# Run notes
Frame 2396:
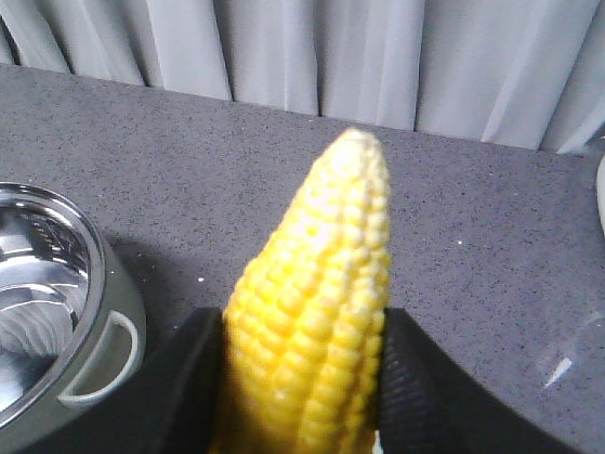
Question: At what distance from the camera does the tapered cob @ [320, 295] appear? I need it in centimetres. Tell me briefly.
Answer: Depth: 7.8 cm.

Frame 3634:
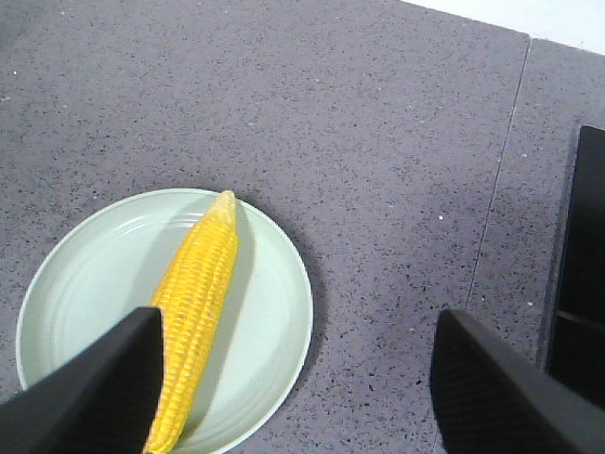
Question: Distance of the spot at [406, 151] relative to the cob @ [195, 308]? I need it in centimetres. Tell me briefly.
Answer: Straight line: 23.8 cm.

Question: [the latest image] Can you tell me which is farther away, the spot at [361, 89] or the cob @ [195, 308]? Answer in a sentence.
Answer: That's the spot at [361, 89].

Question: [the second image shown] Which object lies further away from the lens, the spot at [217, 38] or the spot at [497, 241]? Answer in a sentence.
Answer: The spot at [217, 38] is farther.

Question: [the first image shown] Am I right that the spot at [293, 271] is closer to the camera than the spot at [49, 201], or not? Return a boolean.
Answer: True

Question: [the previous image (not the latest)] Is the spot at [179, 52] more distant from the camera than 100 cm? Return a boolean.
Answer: False

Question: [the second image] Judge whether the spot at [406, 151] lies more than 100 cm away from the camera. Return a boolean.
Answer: False

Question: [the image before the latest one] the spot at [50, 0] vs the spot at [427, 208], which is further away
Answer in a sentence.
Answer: The spot at [50, 0], it's more distant.

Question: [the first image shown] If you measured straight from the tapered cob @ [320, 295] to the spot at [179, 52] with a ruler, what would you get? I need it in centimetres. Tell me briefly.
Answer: Around 67.2 cm, point to point.

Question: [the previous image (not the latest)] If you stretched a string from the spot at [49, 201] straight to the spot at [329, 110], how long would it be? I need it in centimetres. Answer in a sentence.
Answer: The distance is about 38.3 cm.

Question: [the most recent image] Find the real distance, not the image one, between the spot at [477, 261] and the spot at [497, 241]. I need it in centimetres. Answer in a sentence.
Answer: I'd say 2.7 cm.

